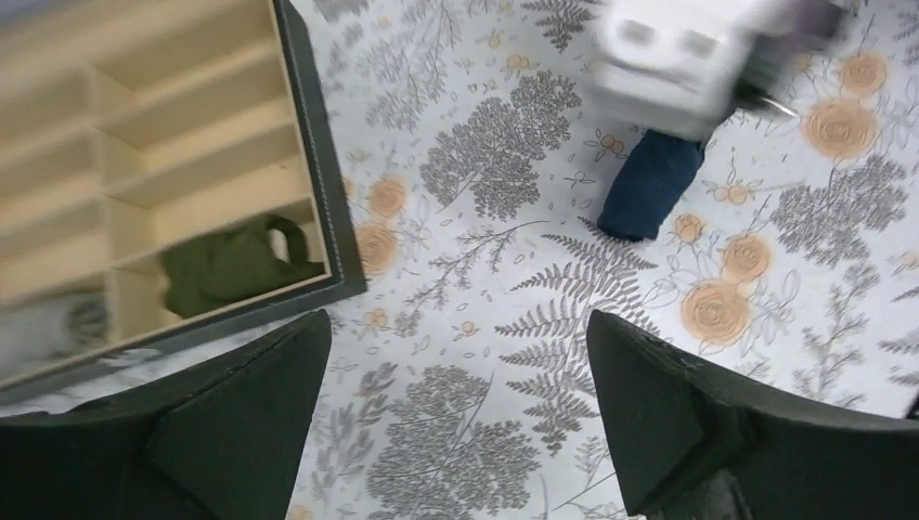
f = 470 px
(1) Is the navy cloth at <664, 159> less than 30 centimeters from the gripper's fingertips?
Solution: Yes.
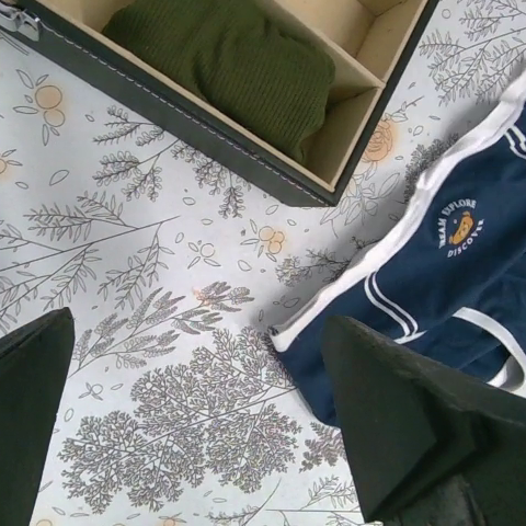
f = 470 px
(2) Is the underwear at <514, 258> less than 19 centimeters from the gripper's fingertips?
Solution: No.
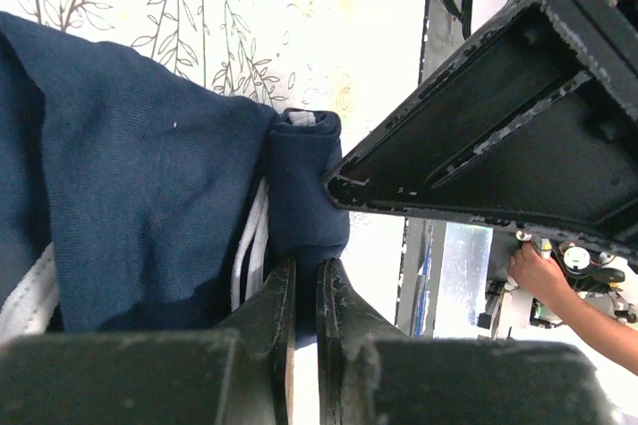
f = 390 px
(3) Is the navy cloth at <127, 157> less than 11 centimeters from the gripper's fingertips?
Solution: Yes.
